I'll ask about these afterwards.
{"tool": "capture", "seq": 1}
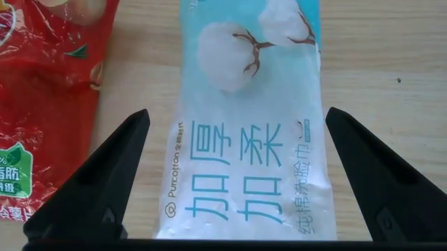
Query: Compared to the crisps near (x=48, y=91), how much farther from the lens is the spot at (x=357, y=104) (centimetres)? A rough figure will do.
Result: 4 cm
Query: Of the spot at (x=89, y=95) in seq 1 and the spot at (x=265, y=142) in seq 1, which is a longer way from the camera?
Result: The spot at (x=89, y=95) in seq 1
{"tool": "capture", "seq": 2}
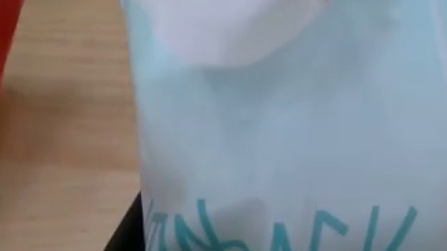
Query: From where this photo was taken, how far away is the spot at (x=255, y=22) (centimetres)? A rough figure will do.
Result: 7 cm
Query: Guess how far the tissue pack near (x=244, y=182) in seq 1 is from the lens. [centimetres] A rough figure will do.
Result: 13 cm
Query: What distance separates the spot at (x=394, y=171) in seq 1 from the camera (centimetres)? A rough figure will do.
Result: 8 cm
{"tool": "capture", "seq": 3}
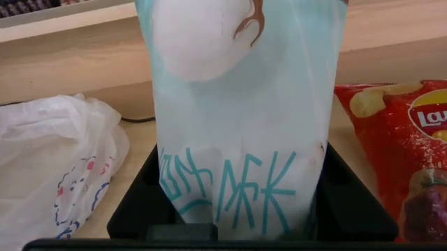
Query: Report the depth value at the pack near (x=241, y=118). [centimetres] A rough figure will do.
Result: 7 cm
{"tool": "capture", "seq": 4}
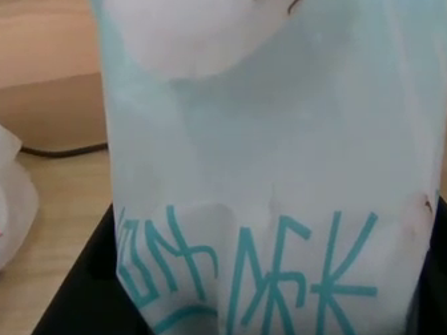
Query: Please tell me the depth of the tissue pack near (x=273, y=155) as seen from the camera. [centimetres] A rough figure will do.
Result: 7 cm
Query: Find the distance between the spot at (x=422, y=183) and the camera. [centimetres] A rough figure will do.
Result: 7 cm
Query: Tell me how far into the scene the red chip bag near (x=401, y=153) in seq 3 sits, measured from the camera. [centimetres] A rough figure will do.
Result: 20 cm
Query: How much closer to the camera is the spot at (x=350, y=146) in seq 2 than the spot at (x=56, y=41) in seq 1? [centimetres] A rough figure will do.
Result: 10 cm
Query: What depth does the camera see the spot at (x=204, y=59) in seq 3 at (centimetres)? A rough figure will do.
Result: 6 cm
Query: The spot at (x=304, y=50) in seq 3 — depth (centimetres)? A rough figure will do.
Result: 6 cm
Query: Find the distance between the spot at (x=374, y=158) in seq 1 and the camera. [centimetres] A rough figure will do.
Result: 8 cm
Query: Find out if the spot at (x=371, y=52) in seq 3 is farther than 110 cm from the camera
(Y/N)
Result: N
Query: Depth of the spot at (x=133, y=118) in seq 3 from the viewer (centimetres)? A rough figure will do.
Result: 42 cm
